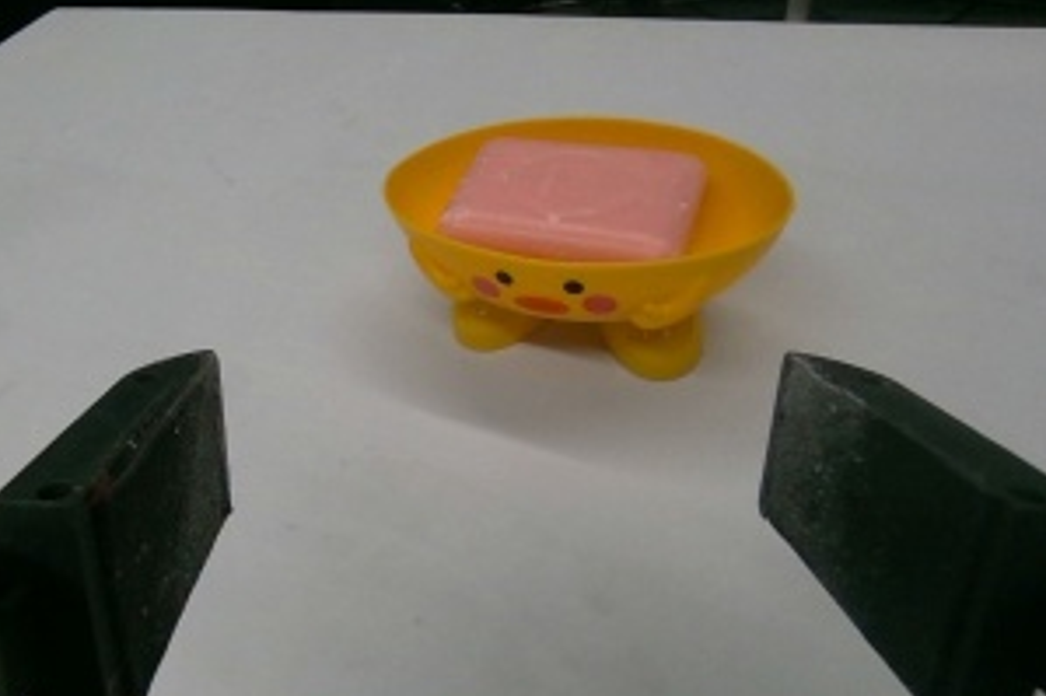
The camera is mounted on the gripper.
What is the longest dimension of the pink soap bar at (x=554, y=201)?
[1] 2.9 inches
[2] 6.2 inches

[1]

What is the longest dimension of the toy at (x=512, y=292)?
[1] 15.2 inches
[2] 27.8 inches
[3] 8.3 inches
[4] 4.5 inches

[4]

